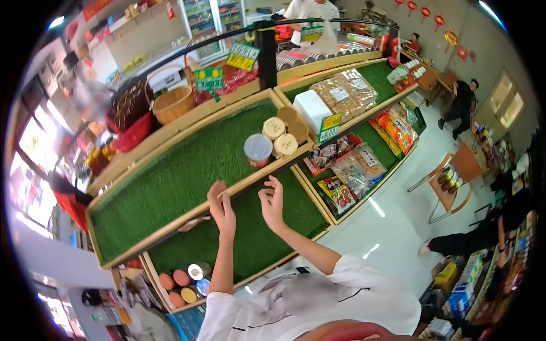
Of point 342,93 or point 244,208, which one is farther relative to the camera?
point 244,208

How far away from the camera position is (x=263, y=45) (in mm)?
544

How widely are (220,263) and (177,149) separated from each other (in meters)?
0.489

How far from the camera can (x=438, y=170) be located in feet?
3.781

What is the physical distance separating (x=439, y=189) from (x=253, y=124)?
1.977 meters

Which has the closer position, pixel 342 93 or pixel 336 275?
pixel 336 275

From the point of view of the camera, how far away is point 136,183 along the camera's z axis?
575mm

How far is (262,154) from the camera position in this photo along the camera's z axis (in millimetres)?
547

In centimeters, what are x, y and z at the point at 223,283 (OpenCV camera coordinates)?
(-15.2, 31.8, 40.2)

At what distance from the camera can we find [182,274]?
69.3cm

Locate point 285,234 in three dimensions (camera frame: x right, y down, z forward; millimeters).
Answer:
(25, 187, 493)

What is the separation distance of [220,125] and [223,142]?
3.34 inches

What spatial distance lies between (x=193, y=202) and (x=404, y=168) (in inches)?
87.11

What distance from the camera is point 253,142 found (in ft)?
1.778

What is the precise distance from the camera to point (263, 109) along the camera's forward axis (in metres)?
0.726

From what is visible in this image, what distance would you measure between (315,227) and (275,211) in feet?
1.725

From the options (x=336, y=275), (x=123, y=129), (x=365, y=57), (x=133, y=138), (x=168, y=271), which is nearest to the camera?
(x=336, y=275)

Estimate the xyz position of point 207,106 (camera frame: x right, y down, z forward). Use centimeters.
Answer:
(-31.6, -29.6, 71.1)

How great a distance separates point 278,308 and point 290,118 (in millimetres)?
541

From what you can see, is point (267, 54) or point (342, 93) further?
point (342, 93)

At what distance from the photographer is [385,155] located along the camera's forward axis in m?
1.136

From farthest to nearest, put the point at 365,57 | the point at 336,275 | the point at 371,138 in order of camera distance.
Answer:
the point at 371,138, the point at 365,57, the point at 336,275

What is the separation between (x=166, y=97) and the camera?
0.794m
